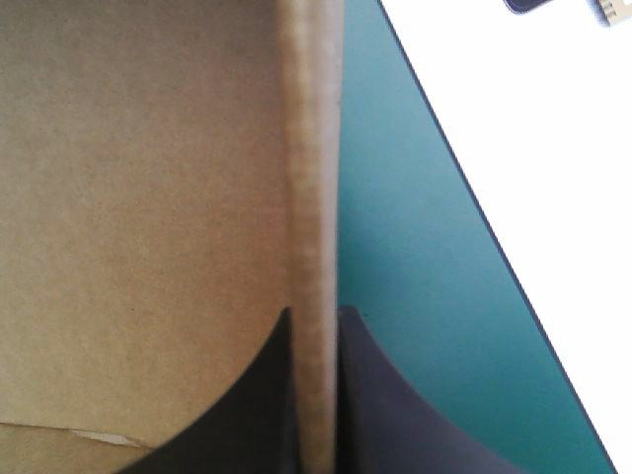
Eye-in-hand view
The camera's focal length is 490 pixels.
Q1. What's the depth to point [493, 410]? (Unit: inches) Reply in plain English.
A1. 10.1 inches or so.

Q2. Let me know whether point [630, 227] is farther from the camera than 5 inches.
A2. yes

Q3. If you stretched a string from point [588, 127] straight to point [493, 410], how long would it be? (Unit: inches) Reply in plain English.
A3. approx 6.4 inches

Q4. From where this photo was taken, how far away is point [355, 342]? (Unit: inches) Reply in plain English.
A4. Somewhere near 3.9 inches.

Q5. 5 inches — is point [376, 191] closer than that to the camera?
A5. no

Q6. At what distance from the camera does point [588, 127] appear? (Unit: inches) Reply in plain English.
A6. Roughly 10.7 inches from the viewpoint.

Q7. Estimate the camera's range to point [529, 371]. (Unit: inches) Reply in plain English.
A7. Somewhere near 10.1 inches.

